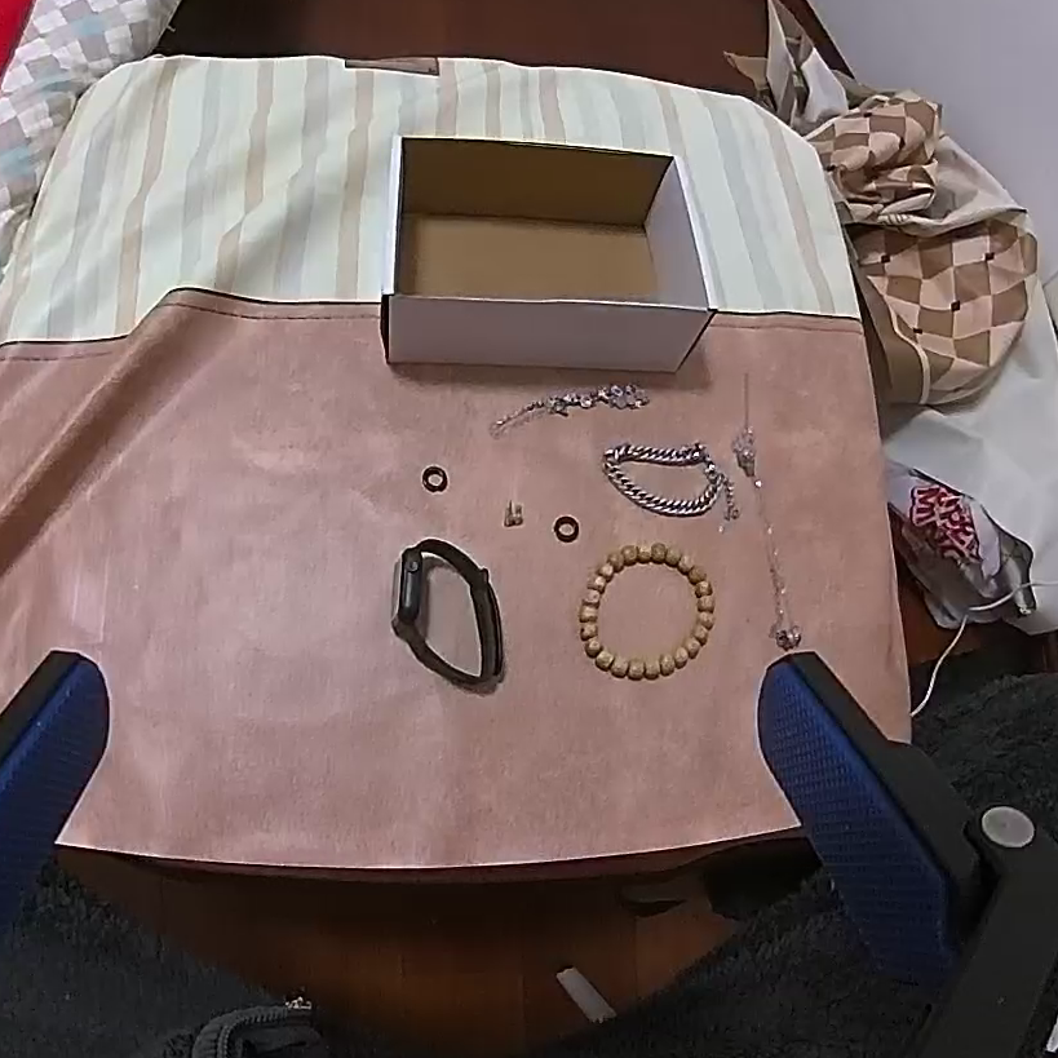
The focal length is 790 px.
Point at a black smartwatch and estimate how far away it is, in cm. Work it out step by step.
Pixel: (411, 578)
Endpoints: (446, 541), (446, 678)
Apparent size = 678 - 541 = 137 px
Actual size ~ 7.1 cm
Depth = focal length * actual size / apparent size = 790 * 7.1 / 137 = 40.9 cm
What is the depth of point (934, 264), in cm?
81.4
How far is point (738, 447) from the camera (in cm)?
44.9
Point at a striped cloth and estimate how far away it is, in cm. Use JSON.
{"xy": [189, 169], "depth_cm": 51.2}
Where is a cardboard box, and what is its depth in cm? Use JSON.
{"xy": [526, 251], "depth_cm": 50.1}
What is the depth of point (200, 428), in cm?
43.6
